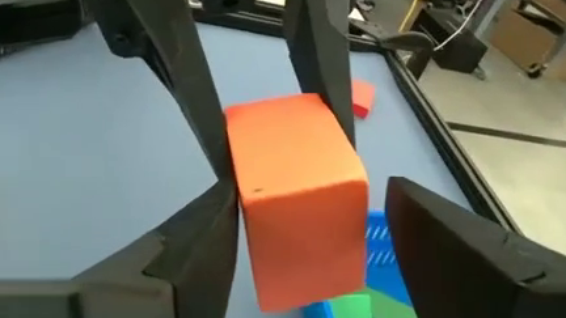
Prompt: Would moving the blue tray at (384, 280) left or right bring it to the horizontal centre of the image?
Response: left

Prompt: To get to the blue tray at (384, 280), what vertical direction in the photo does the salmon-orange block at (300, 173) need to move in?
Response: down

Prompt: fingertips short of the blue tray at (384, 280) after moving the gripper 40 centimetres forward?
Response: no

Prompt: would the salmon-orange block at (300, 173) travel farther from the camera or closer to it on its way to the blue tray at (384, 280)?
Response: farther

